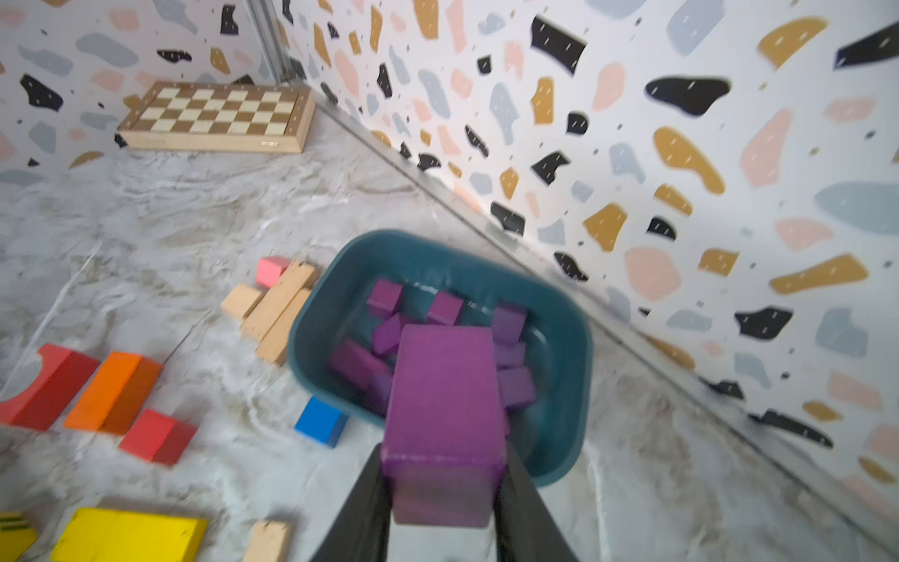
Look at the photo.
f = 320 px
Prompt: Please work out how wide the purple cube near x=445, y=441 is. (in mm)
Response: 30 mm

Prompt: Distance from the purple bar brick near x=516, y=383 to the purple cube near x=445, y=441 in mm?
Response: 222 mm

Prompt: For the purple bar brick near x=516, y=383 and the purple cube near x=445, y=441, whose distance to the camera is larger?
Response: the purple bar brick

